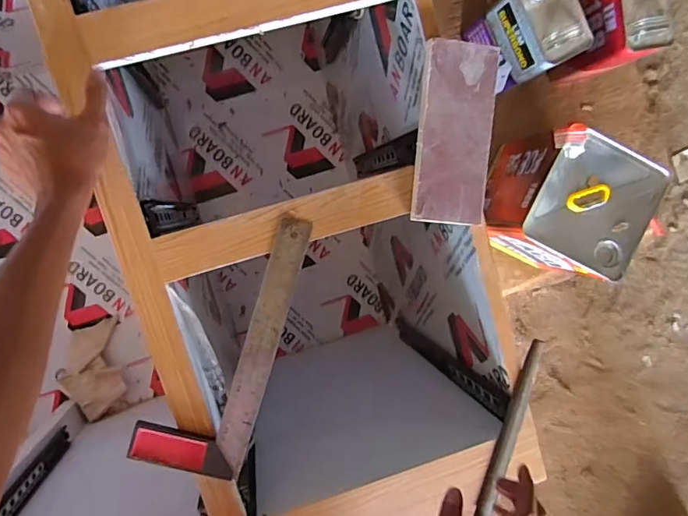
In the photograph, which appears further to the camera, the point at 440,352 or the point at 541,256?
the point at 541,256

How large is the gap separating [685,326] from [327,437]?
3.365 ft

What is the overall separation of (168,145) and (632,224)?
38.28 inches

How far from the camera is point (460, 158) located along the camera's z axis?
1.770 feet

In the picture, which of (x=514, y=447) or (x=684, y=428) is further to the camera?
(x=684, y=428)

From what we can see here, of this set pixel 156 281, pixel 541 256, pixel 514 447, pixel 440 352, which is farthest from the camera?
pixel 541 256

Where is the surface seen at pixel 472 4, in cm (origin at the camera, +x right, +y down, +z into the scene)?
(31.5, -62.6, 120.7)

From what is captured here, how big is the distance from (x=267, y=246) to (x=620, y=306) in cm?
115.3

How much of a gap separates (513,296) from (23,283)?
113.9 centimetres

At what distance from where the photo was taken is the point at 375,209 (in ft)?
1.815

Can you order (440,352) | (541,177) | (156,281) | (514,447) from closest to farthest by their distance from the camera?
(156,281), (514,447), (440,352), (541,177)

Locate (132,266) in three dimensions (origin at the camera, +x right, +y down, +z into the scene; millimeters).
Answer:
(-226, 9, 501)

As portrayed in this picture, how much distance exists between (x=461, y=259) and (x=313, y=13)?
0.345 meters

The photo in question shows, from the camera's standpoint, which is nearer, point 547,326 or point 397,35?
point 397,35

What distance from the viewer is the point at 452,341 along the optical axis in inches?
30.00

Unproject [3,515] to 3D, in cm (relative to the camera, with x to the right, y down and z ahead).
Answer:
(-51.4, 38.8, 69.7)

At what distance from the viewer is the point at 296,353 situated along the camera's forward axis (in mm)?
1176

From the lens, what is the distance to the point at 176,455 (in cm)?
52.5

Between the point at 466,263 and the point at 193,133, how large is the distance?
0.713 m

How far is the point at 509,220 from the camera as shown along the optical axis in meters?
0.974

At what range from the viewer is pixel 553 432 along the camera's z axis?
1.352m

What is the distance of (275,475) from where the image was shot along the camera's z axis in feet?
3.747

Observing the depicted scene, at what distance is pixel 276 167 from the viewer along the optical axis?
1.106 m
